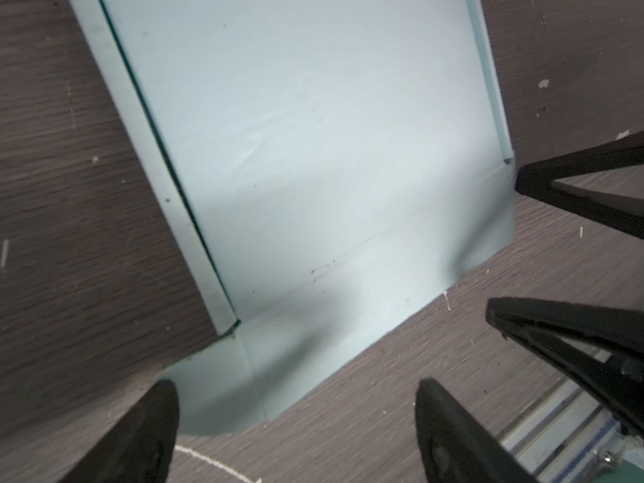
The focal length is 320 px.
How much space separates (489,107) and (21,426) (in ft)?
0.730

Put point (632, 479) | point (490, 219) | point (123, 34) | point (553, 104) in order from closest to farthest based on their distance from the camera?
point (123, 34)
point (490, 219)
point (553, 104)
point (632, 479)

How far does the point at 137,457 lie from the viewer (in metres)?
0.081

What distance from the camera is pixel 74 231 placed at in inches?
4.32

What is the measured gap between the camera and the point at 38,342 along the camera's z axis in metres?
0.108

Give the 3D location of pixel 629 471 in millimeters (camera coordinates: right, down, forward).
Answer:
(246, 173, 294)

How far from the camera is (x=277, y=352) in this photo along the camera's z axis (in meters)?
0.110

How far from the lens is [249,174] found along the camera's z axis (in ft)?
0.321

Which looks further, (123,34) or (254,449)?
(254,449)

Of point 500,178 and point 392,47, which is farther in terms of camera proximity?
point 500,178

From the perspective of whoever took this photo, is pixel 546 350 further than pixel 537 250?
No

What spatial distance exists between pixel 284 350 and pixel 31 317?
0.092 meters

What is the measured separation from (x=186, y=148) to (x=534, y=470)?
12.59 inches

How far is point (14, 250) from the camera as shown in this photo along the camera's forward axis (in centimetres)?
10.2

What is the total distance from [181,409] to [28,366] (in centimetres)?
6.3

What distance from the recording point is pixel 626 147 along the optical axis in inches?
5.86

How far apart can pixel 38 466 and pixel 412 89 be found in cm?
19.4

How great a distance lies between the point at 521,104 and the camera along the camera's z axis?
22.6cm

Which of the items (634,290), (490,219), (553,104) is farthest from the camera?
(634,290)

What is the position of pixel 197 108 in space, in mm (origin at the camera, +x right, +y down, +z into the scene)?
(-37, -37, 88)

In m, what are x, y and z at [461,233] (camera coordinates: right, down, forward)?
(0.061, -0.004, 0.148)

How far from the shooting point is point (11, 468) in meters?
0.109

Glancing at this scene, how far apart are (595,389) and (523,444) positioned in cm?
15.2
